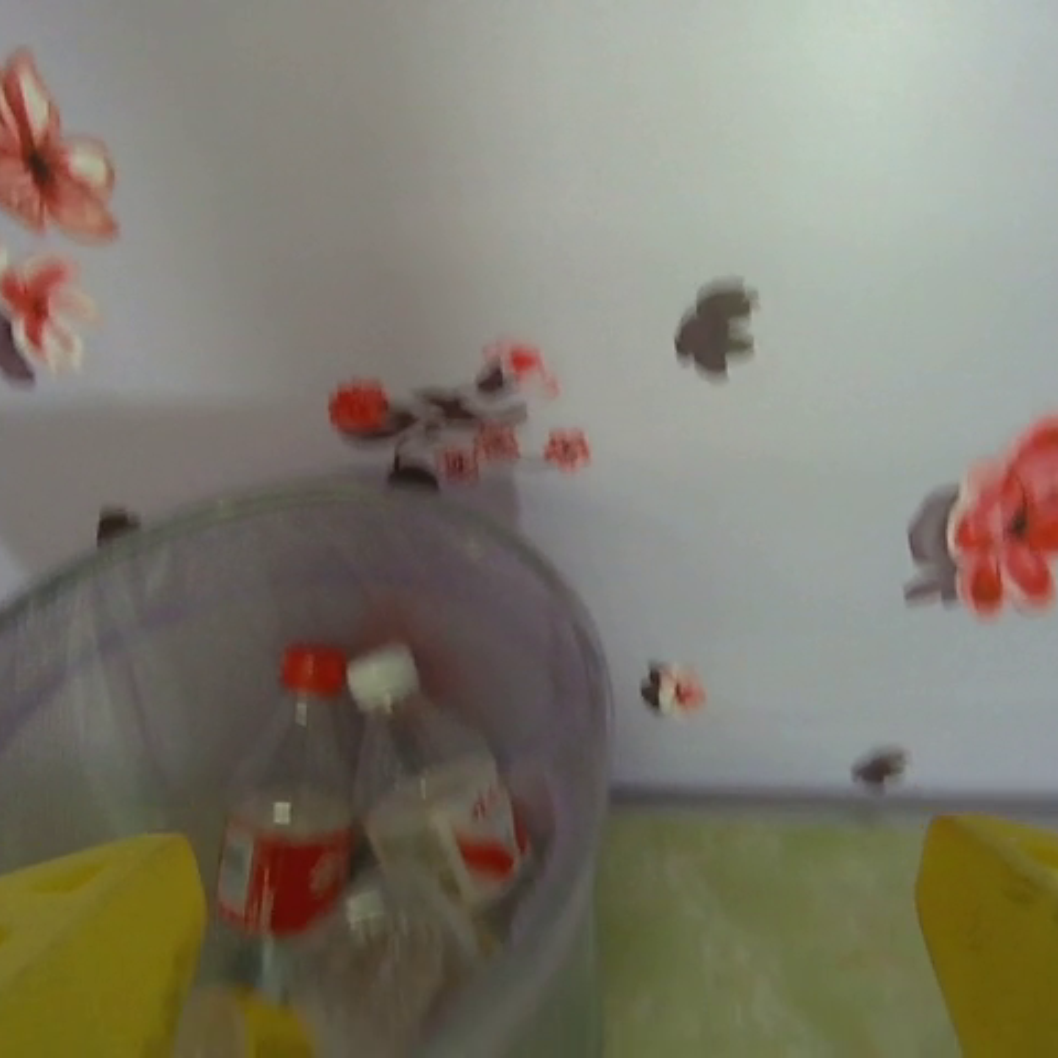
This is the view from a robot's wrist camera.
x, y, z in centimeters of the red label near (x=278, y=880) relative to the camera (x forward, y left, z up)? (38.5, 11.9, -15.8)
